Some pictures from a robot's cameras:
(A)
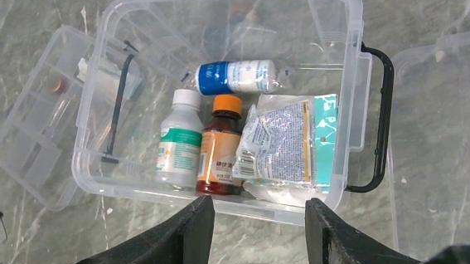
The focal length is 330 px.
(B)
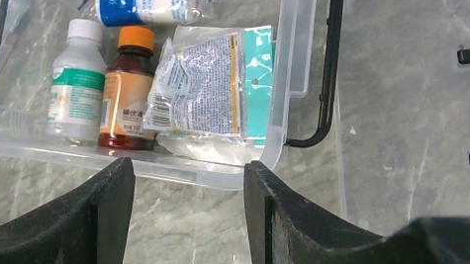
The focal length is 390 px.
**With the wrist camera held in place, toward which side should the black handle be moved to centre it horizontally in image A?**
Left.

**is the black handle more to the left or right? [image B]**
Right.

